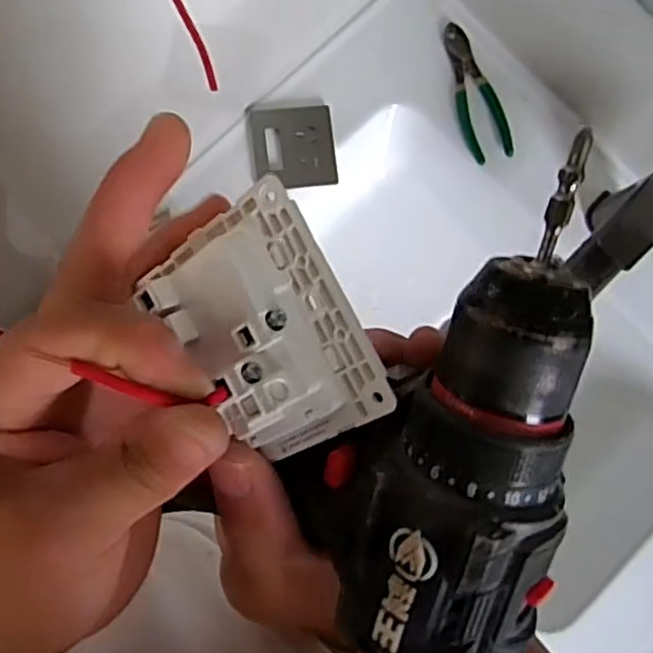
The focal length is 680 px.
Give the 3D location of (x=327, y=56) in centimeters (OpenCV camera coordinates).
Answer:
(0.0, -28.4, 71.2)

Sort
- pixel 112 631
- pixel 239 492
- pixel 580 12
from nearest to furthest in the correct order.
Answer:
1. pixel 239 492
2. pixel 112 631
3. pixel 580 12

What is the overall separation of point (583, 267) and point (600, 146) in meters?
0.197

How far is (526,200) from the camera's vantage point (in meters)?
0.731

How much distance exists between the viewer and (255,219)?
21.8cm

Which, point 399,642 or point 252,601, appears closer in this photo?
point 399,642

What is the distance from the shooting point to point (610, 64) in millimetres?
691

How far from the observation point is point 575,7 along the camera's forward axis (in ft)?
2.279

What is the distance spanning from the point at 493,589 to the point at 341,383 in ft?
0.244

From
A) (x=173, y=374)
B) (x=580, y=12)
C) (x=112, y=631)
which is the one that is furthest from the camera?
(x=580, y=12)

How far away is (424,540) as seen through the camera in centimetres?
20.0

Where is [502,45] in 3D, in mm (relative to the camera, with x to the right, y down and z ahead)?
(193, -308, 750)

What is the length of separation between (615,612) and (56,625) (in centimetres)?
65.3

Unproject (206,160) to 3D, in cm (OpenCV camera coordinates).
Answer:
(-12.5, -17.3, 70.5)

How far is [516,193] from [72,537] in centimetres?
63.3

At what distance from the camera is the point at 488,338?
0.632ft

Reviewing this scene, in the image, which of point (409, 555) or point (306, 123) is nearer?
point (409, 555)

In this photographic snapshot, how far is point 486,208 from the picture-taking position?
0.740 m

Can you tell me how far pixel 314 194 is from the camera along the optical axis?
2.397 feet

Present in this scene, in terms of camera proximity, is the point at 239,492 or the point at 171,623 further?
the point at 171,623

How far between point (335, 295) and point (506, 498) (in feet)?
0.252

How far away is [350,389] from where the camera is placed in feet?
0.703

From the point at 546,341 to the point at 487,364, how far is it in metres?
0.019
